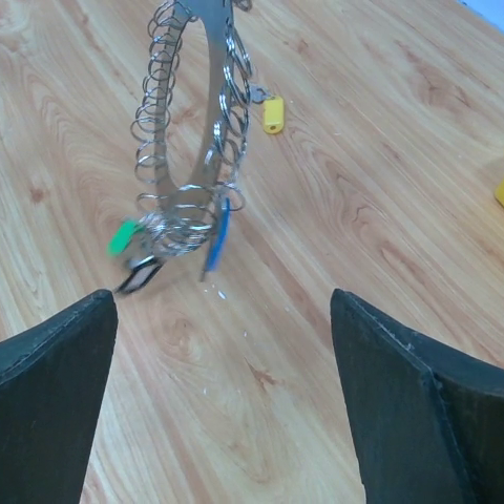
Which side is the green key @ (129, 228) on compared to the yellow-tagged key @ (274, 105) in the image, right or left?
1: left
2: right
1: left
Within the camera frame, is the green key @ (129, 228) situated up or down from the yellow-tagged key @ (274, 105)?
1: down
2: up
1: down
